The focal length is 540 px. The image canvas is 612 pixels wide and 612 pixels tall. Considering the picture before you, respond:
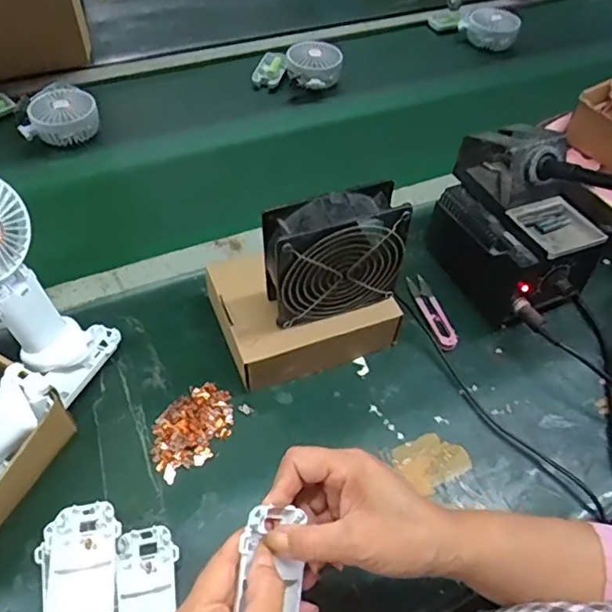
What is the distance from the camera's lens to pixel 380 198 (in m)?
0.468

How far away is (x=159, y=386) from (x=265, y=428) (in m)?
0.112

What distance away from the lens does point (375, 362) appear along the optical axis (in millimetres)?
553

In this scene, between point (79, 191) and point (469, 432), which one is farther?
point (79, 191)

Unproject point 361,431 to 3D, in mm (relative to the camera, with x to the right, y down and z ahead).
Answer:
(51, 117, 509)

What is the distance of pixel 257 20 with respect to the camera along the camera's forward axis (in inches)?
50.40

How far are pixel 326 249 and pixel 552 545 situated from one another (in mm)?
264

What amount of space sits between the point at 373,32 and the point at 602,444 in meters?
0.988

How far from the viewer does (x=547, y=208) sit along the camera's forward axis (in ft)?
1.773

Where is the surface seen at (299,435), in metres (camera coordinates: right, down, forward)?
(-0.006, 0.120, 0.507)

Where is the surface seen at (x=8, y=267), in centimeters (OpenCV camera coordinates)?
(-25.2, -3.3, 45.7)

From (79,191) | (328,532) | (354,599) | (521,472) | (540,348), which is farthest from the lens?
(79,191)

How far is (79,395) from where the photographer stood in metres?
0.506

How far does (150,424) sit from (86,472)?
0.066m

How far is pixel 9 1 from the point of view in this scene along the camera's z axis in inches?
30.16

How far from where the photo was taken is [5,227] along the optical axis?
0.463m

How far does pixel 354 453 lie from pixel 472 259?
1.173ft

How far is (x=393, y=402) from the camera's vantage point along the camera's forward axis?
524mm

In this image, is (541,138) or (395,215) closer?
(395,215)

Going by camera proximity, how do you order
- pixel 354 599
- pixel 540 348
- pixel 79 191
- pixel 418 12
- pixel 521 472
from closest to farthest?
pixel 354 599 → pixel 521 472 → pixel 540 348 → pixel 79 191 → pixel 418 12

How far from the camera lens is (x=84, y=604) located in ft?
1.239

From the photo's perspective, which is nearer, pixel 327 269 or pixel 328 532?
pixel 328 532

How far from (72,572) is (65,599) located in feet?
0.059
